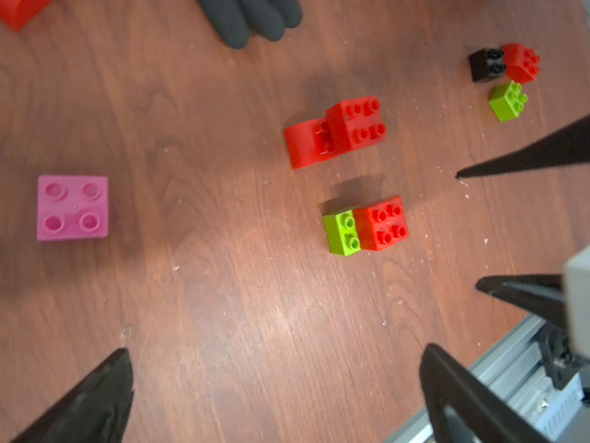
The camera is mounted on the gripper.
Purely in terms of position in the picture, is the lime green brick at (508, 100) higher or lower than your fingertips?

higher

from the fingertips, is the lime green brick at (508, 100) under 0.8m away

yep

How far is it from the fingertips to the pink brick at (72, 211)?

13.4cm

